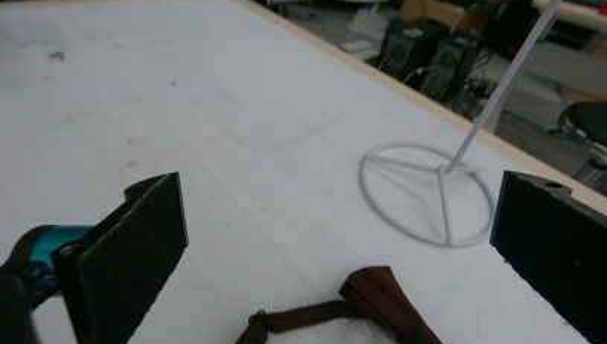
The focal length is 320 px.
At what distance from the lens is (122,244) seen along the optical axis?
0.206ft

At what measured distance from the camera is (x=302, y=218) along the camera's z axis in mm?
276

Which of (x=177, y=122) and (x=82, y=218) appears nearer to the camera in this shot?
(x=82, y=218)

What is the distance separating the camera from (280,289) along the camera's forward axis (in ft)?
0.747

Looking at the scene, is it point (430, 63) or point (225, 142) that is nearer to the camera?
point (225, 142)

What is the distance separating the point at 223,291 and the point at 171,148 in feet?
0.516

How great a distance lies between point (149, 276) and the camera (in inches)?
2.86

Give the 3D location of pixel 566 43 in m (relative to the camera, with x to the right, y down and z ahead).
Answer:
(1.145, -0.559, 1.402)

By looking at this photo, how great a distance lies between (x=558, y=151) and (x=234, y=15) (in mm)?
1637

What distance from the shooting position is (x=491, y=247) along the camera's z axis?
281 mm

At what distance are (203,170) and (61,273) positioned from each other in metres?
0.253

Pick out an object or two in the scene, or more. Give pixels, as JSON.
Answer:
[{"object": "tie", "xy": [360, 309]}]

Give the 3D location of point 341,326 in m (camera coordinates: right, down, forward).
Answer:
(0.025, 0.103, 0.215)

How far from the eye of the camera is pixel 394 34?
1.481 metres

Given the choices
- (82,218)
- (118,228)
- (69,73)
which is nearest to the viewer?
(118,228)

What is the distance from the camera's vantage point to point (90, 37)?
1.478ft

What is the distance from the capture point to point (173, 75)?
1.335 feet

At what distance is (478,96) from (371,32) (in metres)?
0.930
